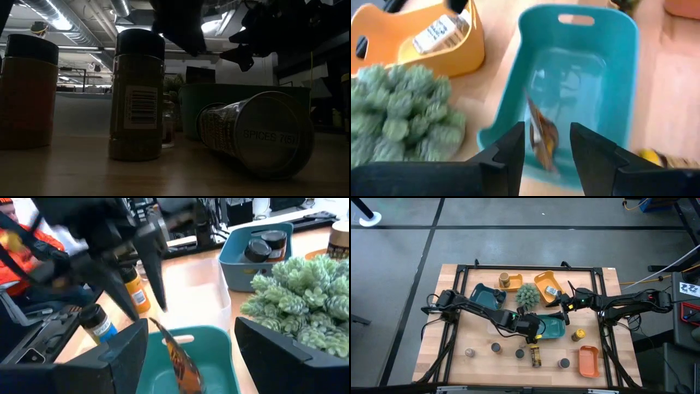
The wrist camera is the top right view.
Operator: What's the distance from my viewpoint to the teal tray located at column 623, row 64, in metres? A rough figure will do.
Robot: 0.22
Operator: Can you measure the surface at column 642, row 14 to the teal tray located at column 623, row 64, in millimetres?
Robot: 148
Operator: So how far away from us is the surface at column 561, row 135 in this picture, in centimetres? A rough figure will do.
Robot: 25
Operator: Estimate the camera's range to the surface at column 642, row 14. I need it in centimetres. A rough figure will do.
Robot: 29
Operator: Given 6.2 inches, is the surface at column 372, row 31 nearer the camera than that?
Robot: no
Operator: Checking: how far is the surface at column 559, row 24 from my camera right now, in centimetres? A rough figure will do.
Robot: 25
